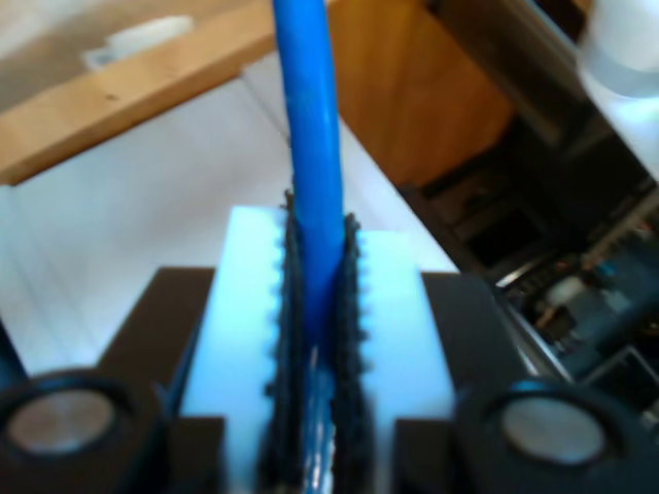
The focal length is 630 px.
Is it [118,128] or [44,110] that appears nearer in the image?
[44,110]

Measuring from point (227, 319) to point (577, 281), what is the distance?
4.037m

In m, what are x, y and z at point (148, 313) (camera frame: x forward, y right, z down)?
(0.086, -0.026, 0.009)

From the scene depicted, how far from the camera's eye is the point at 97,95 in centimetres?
60.2

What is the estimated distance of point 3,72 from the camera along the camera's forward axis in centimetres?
40.3

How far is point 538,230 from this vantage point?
386.8 centimetres

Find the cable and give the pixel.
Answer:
(310, 124)

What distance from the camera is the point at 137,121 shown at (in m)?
1.919

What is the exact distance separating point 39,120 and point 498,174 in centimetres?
365.1

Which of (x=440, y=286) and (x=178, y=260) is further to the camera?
(x=178, y=260)

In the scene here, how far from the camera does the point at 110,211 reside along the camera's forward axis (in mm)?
1826

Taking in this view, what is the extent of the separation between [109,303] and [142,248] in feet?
0.576

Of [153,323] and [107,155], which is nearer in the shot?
[153,323]

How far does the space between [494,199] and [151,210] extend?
2625 mm

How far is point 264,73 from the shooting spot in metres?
2.025

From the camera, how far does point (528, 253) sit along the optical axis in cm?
373.3

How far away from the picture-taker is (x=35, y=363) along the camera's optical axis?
5.447 ft

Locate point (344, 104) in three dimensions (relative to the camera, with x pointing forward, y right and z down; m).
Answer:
(2.469, 0.030, -0.552)
